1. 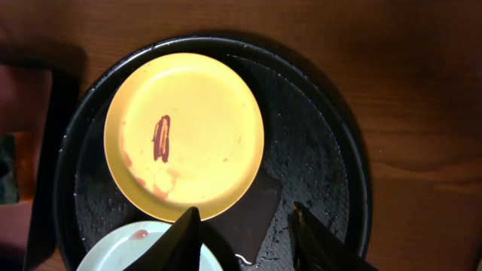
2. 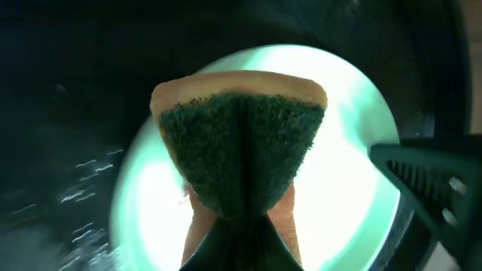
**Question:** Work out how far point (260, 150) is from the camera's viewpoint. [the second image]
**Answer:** It's about 0.070 m away.

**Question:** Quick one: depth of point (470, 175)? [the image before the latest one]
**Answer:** 0.234 m.

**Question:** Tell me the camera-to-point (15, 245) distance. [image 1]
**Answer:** Roughly 0.326 m.

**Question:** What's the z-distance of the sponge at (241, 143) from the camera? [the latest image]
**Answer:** Close to 0.071 m.

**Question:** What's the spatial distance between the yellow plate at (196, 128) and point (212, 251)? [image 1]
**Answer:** roughly 0.140 m

